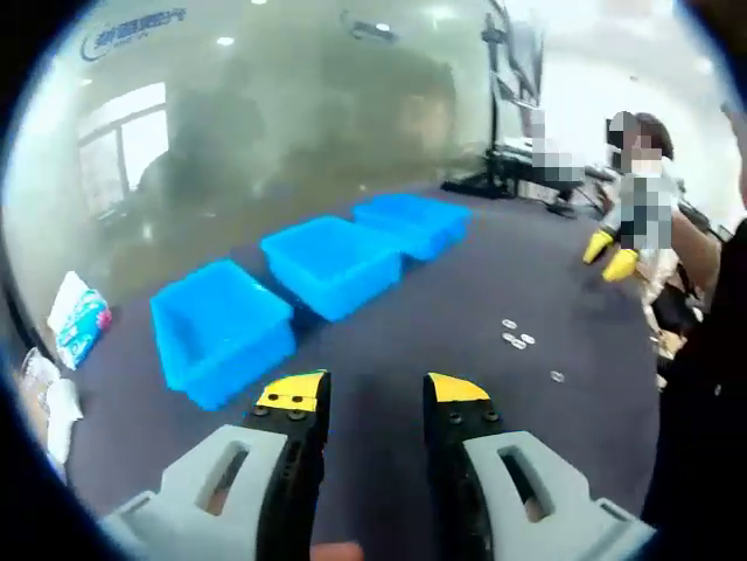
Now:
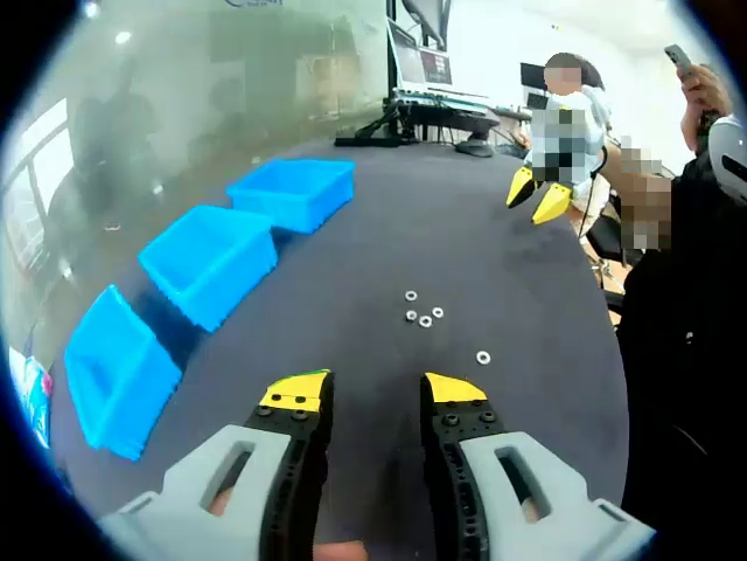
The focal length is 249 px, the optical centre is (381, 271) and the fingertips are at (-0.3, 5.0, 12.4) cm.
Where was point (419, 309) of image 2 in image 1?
[513, 333]
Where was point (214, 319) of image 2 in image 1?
[340, 312]
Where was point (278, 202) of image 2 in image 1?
[402, 230]
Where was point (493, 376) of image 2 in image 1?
[554, 401]
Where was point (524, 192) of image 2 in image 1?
[601, 252]
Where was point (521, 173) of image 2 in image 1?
[597, 235]
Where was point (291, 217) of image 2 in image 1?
[413, 245]
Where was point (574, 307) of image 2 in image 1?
[628, 361]
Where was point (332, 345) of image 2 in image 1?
[443, 351]
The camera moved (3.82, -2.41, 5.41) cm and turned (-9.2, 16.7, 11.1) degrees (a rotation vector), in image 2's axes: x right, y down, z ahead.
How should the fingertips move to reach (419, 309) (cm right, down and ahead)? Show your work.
Same point in image 1: (513, 333)
Lens distortion: too large to triangulate
Depth ~ 19.8 cm
Right of the camera = (x - centre x) * depth / focal length = (419 - 381) * 19.8 / 249 = 3.0 cm
Down from the camera = (y - centre y) * depth / focal length = (309 - 271) * 19.8 / 249 = 3.0 cm
From the fingertips = (right, down, depth) - fingertips = (3.0, 3.0, 19.8) - (-0.3, 5.0, 12.4) = (3.3, -2.0, 7.4) cm
Between the fingers? no
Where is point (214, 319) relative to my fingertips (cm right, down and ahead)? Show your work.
Same point in image 1: (340, 312)
Lens distortion: too large to triangulate
Depth ~ 17.8 cm
Right of the camera ~ -14.6 cm
Down from the camera ~ 4.2 cm
From the fingertips = (right, down, depth) - fingertips = (-14.6, 4.2, 17.8) - (-0.3, 5.0, 12.4) = (-14.3, -0.8, 5.4) cm
Between the fingers? no
